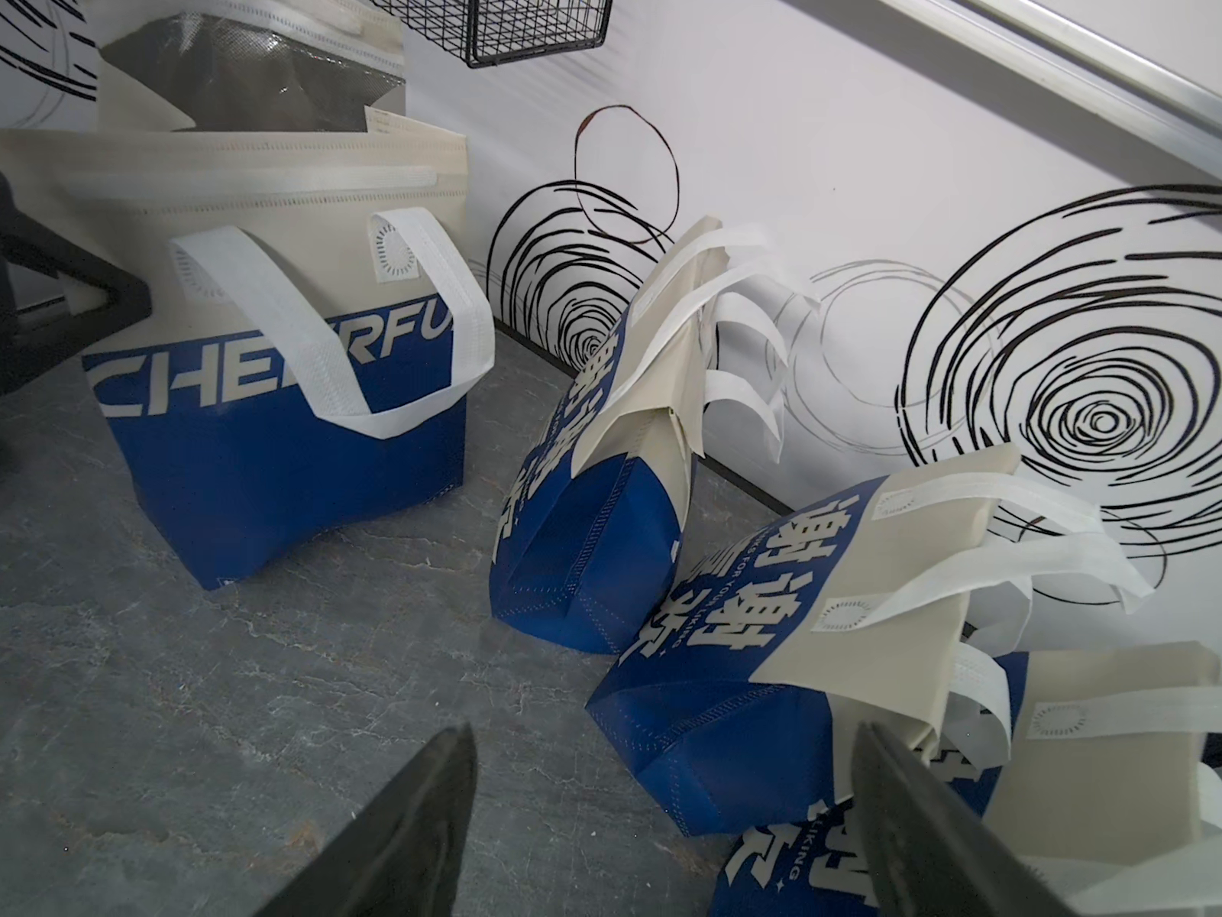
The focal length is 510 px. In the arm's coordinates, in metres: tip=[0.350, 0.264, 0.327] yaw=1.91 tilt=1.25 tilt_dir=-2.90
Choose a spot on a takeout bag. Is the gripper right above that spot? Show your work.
Takeout bag: at (804, 635)
Going straight down, the gripper lands at: (532, 915)
Gap right in the picture ≈ 0.099 m
Gap up in the picture ≈ 0.086 m
Picture right, in the arm's axes = (cos(yaw), sin(yaw)) = (cos(1.91), sin(1.91)) = (-0.333, 0.943)
Picture up, in the arm's axes = (-sin(yaw), cos(yaw)) = (-0.943, -0.333)
Move = gap right * picture right + gap up * picture up = 0.099 * (-0.333, 0.943) + 0.086 * (-0.943, -0.333) = (-0.114, 0.065) m
Target = tip + move = (0.350, 0.264) + (-0.114, 0.065) = (0.236, 0.329) m
Length of the move = sqrt((-0.114)^2 + 0.065^2) = 0.131 m
Lined up (within 0.02 m)? 0.131 >= 0.02, so no
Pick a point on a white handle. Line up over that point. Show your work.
White handle: at (224, 253)
Going straight down, the gripper lands at: (532, 915)
Gap right in the picture ≈ -0.202 m
Gap up in the picture ≈ 0.204 m
Picture right, in the arm's axes = (cos(yaw), sin(yaw)) = (cos(1.91), sin(1.91)) = (-0.333, 0.943)
Picture up, in the arm's axes = (-sin(yaw), cos(yaw)) = (-0.943, -0.333)
Move = gap right * picture right + gap up * picture up = -0.202 * (-0.333, 0.943) + 0.204 * (-0.943, -0.333) = (-0.125, -0.258) m
Target = tip + move = (0.350, 0.264) + (-0.125, -0.258) = (0.225, 0.006) m
Length of the move = sqrt((-0.125)^2 + (-0.258)^2) = 0.287 m
Already lined up (within 0.02 m)? 0.287 >= 0.02, so no
